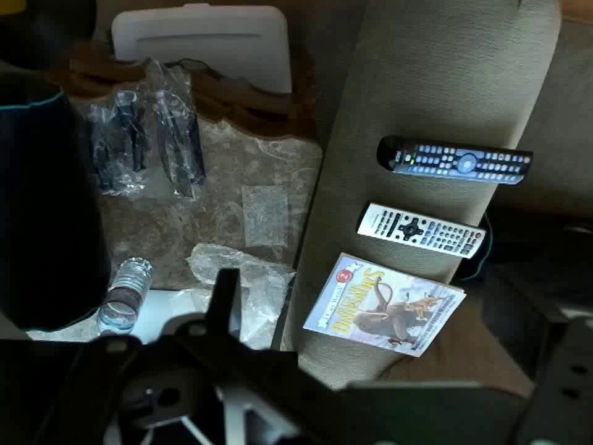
Figure out whether pixel (315, 416) or pixel (164, 49) is nearer the camera.
Pixel (315, 416)
what depth is the book at (384, 306) at
(Unit: meters)
Roughly 0.743m
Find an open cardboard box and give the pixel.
Not in view
From where this photo was taken, how far away is pixel (234, 196) (meters)?
Roughly 0.805m
Would the armrest at (437, 81) be farther from the viewpoint than pixel (535, 408)?
Yes
